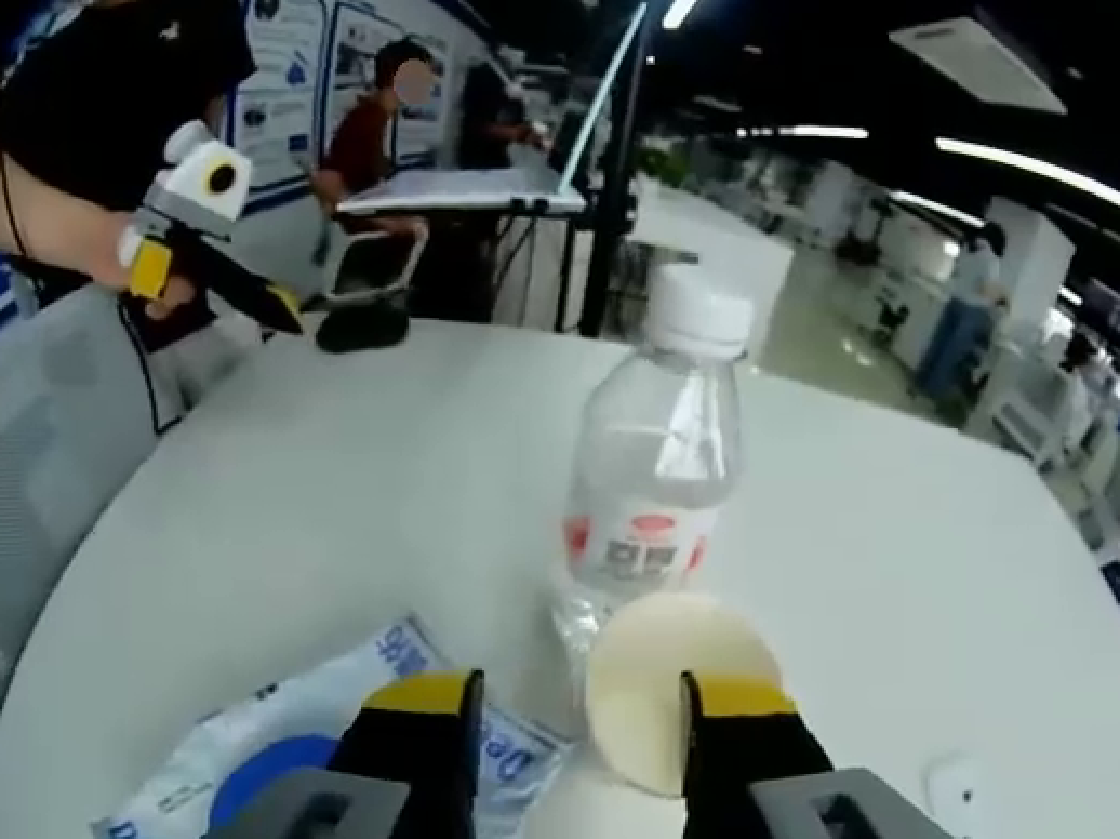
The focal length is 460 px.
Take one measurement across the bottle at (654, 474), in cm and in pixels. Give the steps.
True size: about 5.3 cm
Edges: (576, 458), (729, 490)
Size in the image = sqrt((729 - 576)^2 + (490 - 458)^2) = 156 px
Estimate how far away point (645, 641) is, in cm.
14.1
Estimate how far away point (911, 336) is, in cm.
295.1
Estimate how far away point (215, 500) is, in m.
0.244
